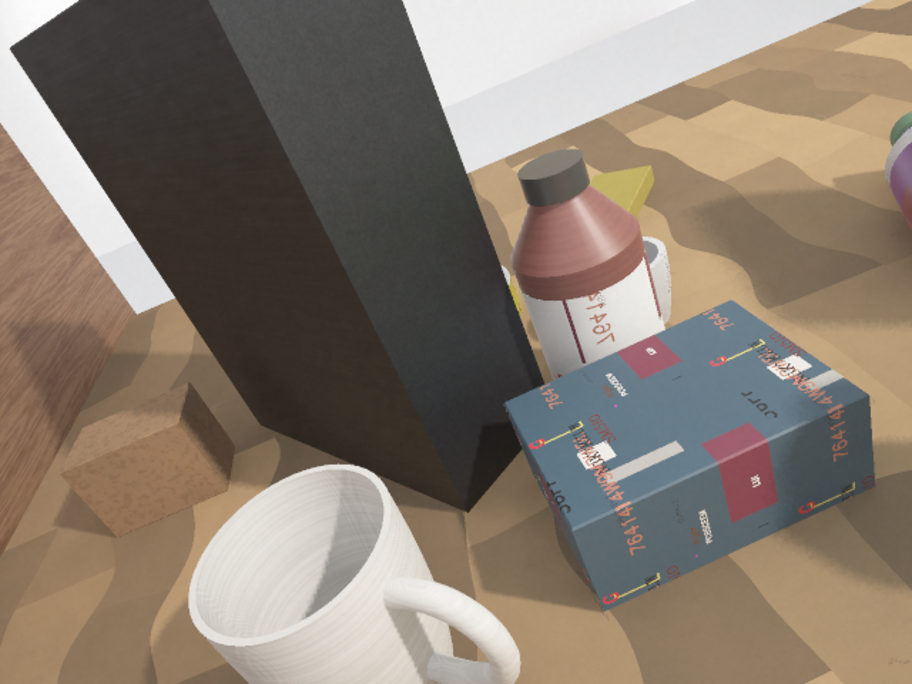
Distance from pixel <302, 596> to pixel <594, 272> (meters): 0.19
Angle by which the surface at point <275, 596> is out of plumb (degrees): 4
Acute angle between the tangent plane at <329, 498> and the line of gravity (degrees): 1
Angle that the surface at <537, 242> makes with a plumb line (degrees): 35
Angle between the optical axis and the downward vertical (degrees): 60
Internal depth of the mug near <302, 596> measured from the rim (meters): 0.08
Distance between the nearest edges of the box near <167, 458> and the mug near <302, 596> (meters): 0.15
